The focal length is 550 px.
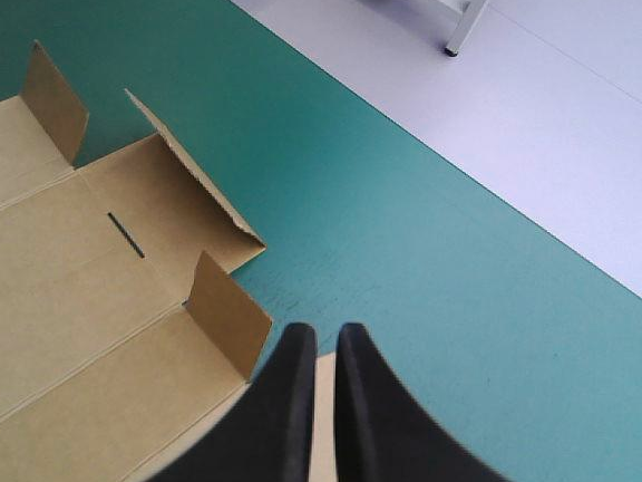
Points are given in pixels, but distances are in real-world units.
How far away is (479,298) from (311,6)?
115.9 cm

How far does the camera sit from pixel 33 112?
0.575 metres

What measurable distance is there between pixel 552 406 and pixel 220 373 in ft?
1.088

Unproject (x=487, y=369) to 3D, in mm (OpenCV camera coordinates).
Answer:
(169, 130, 567)

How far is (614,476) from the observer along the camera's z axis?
0.545 m

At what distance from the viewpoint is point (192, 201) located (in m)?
0.575

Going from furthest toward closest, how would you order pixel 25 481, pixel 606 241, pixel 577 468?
pixel 606 241 → pixel 577 468 → pixel 25 481

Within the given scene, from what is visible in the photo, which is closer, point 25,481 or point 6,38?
point 25,481

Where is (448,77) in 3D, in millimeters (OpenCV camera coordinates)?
(349, -447, 1493)

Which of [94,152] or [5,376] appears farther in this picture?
[94,152]

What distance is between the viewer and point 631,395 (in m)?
0.591

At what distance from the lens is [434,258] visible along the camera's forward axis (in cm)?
61.3

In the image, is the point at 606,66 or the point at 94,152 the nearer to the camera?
the point at 94,152

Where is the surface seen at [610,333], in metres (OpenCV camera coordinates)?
(0.321, 0.102, 0.622)

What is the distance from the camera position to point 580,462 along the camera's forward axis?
54.4cm

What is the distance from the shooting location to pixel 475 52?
1559 mm

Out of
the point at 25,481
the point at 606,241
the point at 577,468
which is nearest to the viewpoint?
the point at 25,481

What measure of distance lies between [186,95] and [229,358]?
31.5cm

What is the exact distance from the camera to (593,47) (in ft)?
5.535

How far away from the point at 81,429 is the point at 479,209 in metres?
0.474

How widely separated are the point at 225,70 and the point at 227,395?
0.389 metres

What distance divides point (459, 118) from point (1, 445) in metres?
1.263

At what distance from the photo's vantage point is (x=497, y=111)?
1475 millimetres
